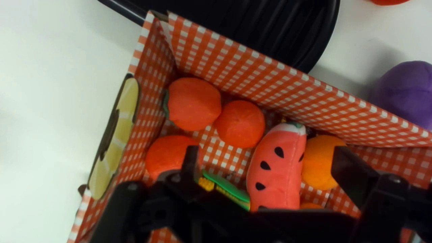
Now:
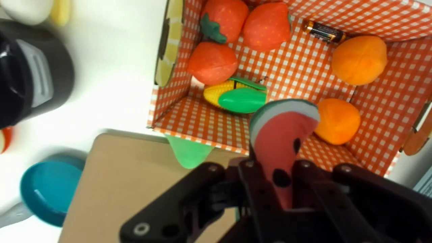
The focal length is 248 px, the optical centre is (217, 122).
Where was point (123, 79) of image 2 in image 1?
[2, 174]
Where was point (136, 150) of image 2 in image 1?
out of view
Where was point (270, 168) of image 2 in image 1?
moved
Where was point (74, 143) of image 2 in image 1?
out of view
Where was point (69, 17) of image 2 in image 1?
out of view
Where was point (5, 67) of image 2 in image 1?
out of view
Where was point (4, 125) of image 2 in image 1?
out of view
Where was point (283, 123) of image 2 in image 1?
moved
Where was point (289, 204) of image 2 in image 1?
on the gripper
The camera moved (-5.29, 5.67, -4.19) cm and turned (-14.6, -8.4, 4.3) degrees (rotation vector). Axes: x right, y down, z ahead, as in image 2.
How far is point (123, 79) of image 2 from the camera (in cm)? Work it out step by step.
In image 1: (2, 174)
Lens distortion: small
With the camera's turn undone = (2, 174) rotated by (14.6, 8.4, -4.3) degrees = (65, 121)
Shift in x = 65 - 123 = -58 px
Pixels from centre = 65 - 217 = -152 px
Depth = (focal length · move right - pixels from centre · move ahead) / shift = (248 · (-5.29) - (-152) · (-4.19)) / (-58) = (-1311.92 - 636.88) / (-58) = -1948.8 / (-58) = 33.6 cm
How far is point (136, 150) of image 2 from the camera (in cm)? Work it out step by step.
In image 1: out of view, so can't triangulate
Estimated depth ≈ 33.6 cm
